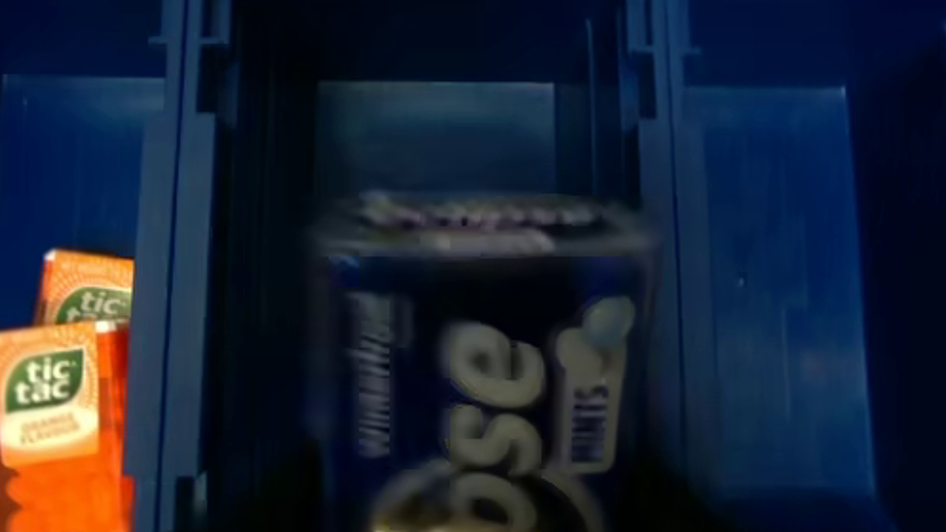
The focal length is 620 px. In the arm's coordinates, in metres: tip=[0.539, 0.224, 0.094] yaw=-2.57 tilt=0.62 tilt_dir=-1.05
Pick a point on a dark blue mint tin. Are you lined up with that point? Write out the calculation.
Dark blue mint tin: pixel (481, 388)
Spot straight below the gripper: (478, 430)
Error right in the picture: about -0.001 m
Error up in the picture: about 0.009 m
Picture right, in the arm's axes = (cos(yaw), sin(yaw)) = (cos(-2.57), sin(-2.57)) = (-0.841, -0.541)
Picture up, in the arm's axes = (-sin(yaw), cos(yaw)) = (0.541, -0.841)
Move = error right * picture right + error up * picture up = -0.001 * (-0.841, -0.541) + 0.009 * (0.541, -0.841) = (0.006, -0.007) m
Goal = tip + move = (0.539, 0.224) + (0.006, -0.007) = (0.545, 0.217) m
Distance to move = sqrt(0.006^2 + (-0.007)^2) = 0.009 m
Lined up (within 0.02 m)? 0.009 < 0.02, so yes
